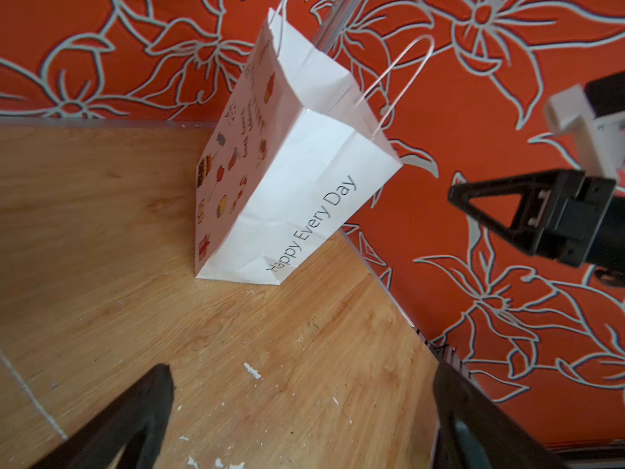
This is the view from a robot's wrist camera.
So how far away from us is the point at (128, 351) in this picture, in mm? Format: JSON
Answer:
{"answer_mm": 273}
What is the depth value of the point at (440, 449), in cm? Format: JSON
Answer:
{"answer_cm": 47.0}
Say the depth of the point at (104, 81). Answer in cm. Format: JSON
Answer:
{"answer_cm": 37.3}
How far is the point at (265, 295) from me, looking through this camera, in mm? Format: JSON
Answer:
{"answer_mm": 421}
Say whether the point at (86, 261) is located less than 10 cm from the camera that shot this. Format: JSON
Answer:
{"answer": false}
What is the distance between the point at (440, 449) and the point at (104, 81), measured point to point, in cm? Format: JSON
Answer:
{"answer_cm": 77.8}
